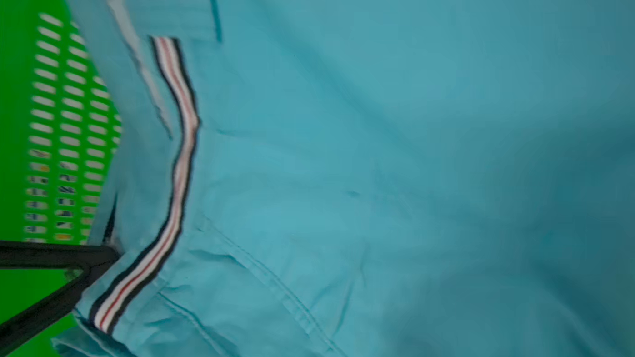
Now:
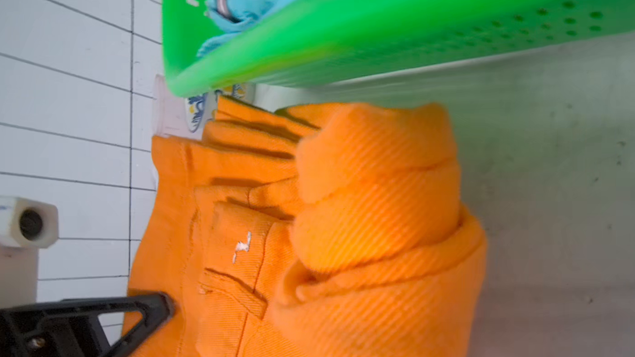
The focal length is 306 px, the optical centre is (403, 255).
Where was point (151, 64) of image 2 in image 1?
out of view
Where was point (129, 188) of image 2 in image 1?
out of view
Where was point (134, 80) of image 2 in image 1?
out of view
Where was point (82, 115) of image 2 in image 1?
out of view
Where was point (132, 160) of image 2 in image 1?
out of view
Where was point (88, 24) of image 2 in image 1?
out of view
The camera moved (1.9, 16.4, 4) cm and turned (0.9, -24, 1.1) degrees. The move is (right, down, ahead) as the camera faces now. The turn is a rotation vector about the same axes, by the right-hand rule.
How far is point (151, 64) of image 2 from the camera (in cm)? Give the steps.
In image 1: out of view, so can't triangulate
Depth ≈ 50.7 cm
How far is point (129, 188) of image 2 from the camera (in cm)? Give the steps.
In image 1: out of view, so can't triangulate
Depth ≈ 52.4 cm
